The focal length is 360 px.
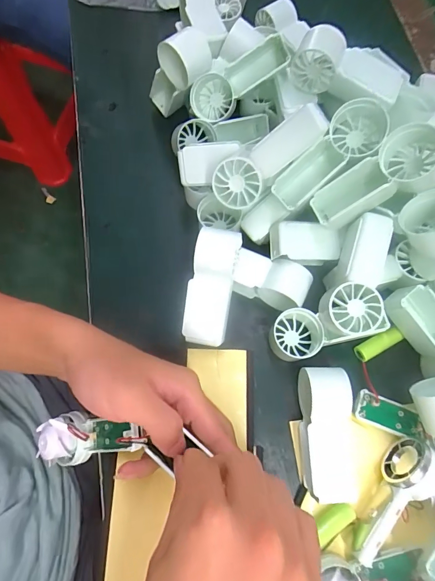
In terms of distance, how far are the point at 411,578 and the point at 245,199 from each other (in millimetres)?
300

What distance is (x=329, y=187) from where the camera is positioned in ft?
0.925

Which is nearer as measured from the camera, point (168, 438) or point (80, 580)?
point (168, 438)

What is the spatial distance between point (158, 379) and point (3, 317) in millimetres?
128

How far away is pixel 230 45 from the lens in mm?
343

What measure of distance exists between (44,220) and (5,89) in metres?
0.375

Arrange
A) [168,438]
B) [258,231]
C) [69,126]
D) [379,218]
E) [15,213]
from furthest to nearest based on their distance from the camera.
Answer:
1. [15,213]
2. [69,126]
3. [258,231]
4. [379,218]
5. [168,438]

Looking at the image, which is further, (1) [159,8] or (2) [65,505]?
(1) [159,8]

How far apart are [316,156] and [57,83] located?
116.2 cm

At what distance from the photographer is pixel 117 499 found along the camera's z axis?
280mm

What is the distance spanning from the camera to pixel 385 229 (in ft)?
0.896

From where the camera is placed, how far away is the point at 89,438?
0.275 m

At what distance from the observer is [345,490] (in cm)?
25.9

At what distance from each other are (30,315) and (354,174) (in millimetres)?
265

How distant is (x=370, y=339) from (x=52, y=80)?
126.5cm

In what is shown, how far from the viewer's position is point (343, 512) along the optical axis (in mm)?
266

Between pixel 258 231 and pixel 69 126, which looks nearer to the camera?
pixel 258 231

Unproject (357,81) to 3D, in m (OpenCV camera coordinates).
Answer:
(0.118, -0.177, 0.304)

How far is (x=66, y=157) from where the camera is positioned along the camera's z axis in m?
1.075

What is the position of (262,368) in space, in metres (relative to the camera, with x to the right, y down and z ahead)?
(0.039, 0.067, 0.311)

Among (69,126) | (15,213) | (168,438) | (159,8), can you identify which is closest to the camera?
(168,438)

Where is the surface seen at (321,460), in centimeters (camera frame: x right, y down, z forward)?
(7.7, 12.5, 26.3)

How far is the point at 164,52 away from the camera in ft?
1.031
